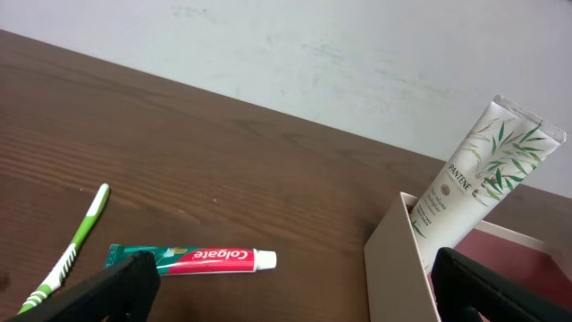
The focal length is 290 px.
From the camera's perspective, should a hand pushing the Pantene tube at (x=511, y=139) sideways toward the gripper start on its right or left side? Right
Someone sees this photo reflected in a mirror. Which half, left or right, should they look at to find the Pantene tube? Left
